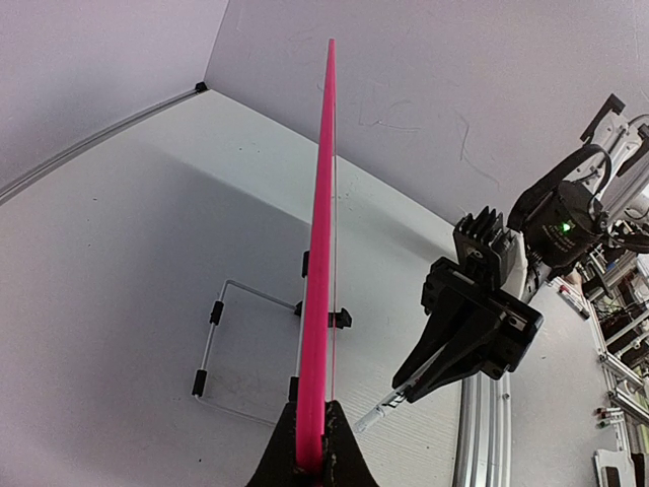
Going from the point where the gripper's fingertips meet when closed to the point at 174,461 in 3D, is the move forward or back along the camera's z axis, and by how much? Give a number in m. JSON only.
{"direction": "forward", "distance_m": 0.165}

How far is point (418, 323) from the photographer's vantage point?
20.23 inches

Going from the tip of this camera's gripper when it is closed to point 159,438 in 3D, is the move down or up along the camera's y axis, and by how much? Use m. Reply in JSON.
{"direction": "down", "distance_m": 0.139}

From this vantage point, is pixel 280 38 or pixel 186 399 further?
pixel 280 38

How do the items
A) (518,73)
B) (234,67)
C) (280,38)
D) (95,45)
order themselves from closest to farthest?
(95,45), (518,73), (280,38), (234,67)

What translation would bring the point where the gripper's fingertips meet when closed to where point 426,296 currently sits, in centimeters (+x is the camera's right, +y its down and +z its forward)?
(9.6, 0.0, 19.3)

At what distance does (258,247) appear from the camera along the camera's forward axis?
19.20 inches

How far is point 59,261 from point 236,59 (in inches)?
26.15

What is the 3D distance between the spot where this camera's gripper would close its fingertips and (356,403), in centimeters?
32.6

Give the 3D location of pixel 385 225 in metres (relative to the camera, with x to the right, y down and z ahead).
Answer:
(0.136, -0.023, 0.662)

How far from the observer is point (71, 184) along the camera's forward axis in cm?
41.8

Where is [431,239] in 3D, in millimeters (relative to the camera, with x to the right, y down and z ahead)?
(242, 5, 696)

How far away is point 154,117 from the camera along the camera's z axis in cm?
60.8

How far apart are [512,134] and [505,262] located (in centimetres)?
61.5

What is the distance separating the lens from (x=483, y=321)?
22.2 centimetres

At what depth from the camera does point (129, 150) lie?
1.686 feet

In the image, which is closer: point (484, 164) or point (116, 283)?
point (116, 283)

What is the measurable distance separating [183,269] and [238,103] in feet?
1.697

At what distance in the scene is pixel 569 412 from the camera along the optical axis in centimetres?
49.3

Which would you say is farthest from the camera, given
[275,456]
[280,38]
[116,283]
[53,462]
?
[280,38]

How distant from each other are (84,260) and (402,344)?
44.0 cm

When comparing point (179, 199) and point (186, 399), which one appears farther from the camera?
point (179, 199)

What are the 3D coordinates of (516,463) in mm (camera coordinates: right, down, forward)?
(301, 339, 381)

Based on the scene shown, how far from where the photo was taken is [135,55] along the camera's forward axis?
527mm

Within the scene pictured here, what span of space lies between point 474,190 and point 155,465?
0.810 m

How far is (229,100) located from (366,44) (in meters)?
0.348

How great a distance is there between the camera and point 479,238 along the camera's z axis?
18.5 centimetres
